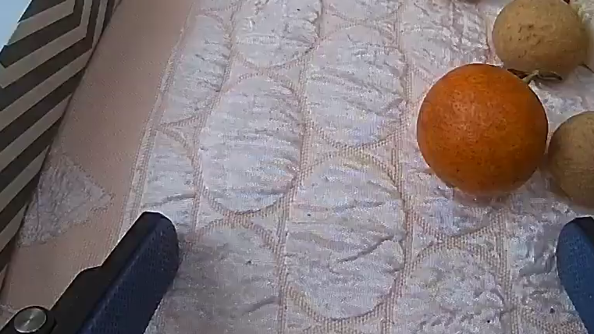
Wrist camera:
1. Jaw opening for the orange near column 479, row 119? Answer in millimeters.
31
